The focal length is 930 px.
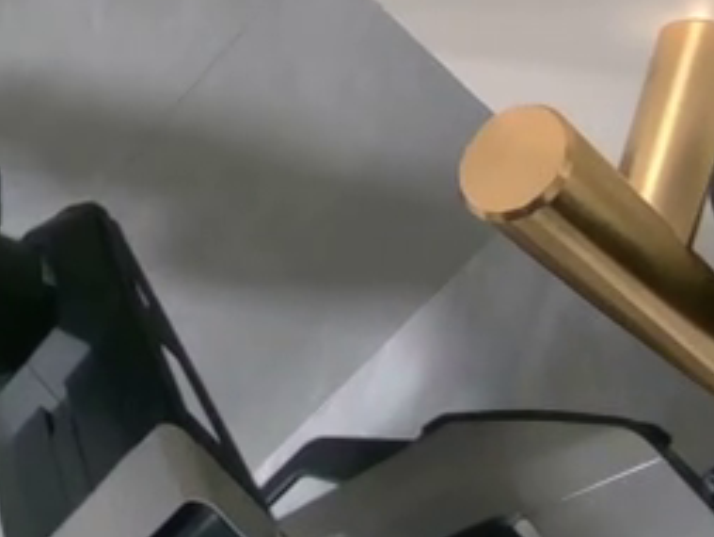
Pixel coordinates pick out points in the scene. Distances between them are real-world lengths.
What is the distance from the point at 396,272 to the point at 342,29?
0.312 meters

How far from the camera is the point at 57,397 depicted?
0.574m

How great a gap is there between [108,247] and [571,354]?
50.5 centimetres

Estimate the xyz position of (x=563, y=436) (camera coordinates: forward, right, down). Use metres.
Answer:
(0.676, 0.146, 0.119)

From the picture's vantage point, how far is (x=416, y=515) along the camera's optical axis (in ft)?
2.309

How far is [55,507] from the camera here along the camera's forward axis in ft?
1.732

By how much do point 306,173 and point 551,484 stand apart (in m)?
0.354

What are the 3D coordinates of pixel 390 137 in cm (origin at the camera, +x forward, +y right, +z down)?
(84.7, 3.1, -12.2)

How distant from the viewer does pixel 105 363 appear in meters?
0.566

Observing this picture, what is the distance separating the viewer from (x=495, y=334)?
1.003 m

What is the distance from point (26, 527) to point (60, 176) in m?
0.344

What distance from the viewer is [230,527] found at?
0.474 m

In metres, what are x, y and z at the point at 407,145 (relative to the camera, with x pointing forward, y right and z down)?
(0.859, 0.047, -0.115)

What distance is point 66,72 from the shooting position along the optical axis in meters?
0.704

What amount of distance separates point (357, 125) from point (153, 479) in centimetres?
42.5

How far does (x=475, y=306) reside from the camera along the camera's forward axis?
1028mm

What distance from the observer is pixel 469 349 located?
40.08 inches
